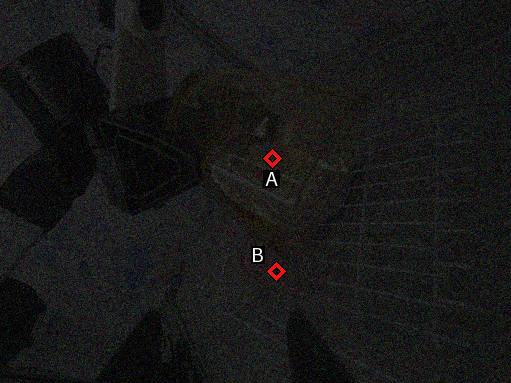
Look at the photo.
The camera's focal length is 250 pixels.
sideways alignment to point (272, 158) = Right by 2.1 centimeters.
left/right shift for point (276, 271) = Right by 7.0 centimeters.
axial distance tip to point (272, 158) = 3.4 centimeters.
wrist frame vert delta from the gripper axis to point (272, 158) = Up by 4.9 centimeters.
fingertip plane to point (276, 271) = 17.9 centimeters.
